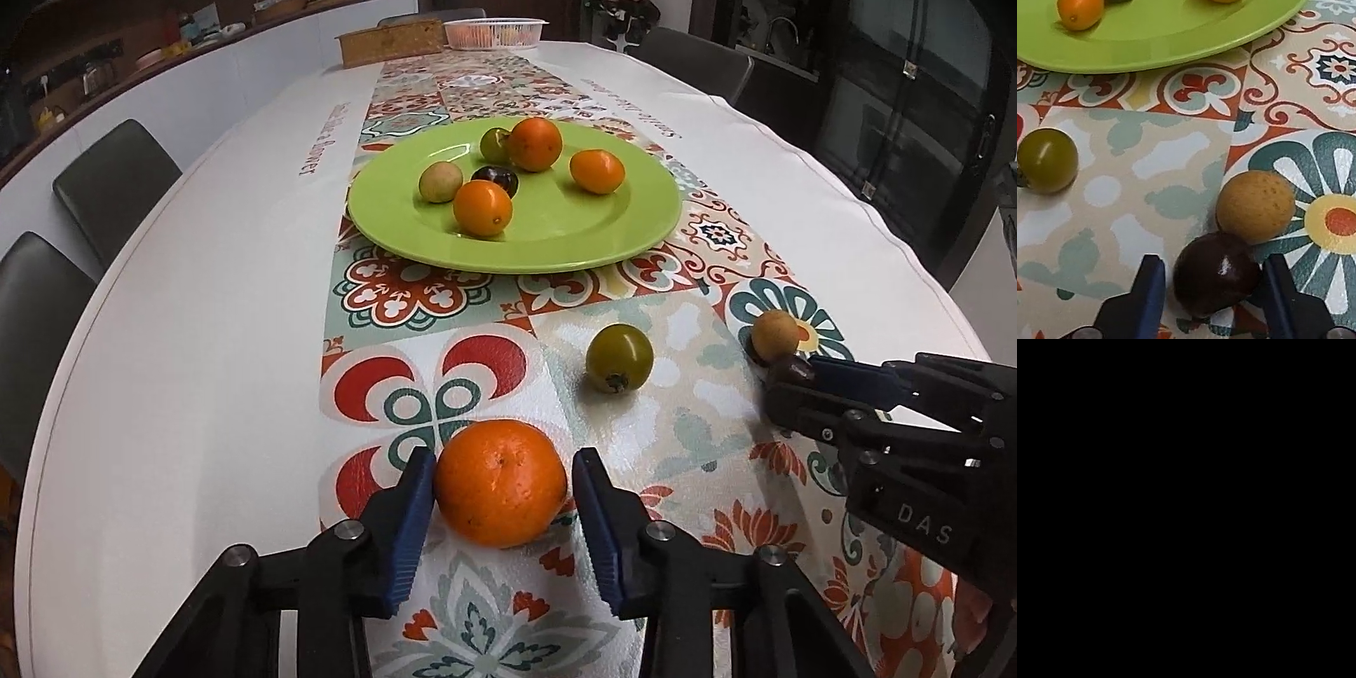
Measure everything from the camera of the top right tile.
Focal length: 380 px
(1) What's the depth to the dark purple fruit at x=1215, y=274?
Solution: 11 cm
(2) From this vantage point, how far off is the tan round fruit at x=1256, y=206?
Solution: 12 cm
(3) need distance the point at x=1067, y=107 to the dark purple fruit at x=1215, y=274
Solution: 13 cm
